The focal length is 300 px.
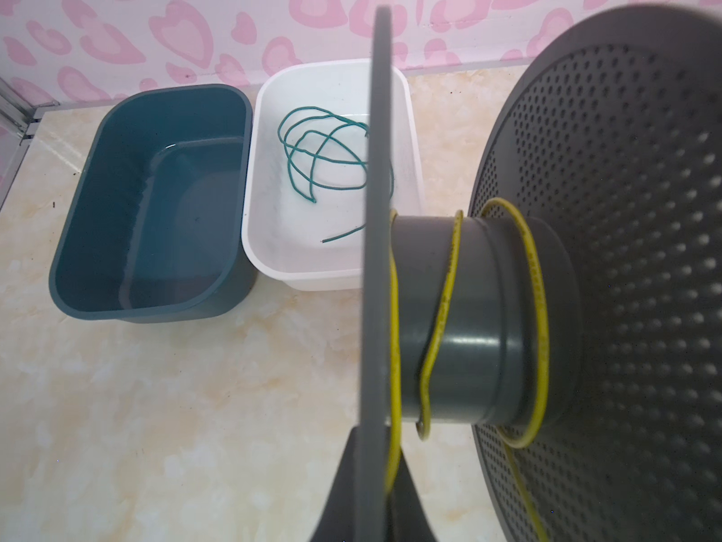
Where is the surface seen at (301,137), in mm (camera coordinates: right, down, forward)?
(-74, -154, 380)

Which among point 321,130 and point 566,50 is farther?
point 321,130

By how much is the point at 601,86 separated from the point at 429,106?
1.148ft

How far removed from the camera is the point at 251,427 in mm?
273

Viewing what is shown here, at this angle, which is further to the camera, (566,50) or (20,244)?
(20,244)

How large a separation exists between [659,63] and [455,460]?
0.872 feet

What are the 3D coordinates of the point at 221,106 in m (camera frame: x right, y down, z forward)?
(-0.161, -0.177, 0.356)

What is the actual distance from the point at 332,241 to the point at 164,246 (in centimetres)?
18.8

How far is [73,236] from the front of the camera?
287 mm

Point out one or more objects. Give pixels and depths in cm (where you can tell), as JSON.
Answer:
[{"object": "green cable", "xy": [323, 155]}, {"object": "dark blue tub", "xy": [88, 211], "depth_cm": 30.4}, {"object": "white tub", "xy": [323, 279], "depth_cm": 25.7}]

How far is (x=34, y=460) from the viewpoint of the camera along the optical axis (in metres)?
0.277

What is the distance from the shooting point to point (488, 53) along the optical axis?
17.19 inches

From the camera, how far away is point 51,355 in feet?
1.024

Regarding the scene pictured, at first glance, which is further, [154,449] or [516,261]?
[154,449]

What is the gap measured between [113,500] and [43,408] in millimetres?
113

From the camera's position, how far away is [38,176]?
0.402 meters

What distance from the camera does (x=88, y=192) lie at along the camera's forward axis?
0.306 m

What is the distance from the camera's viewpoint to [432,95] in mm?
404
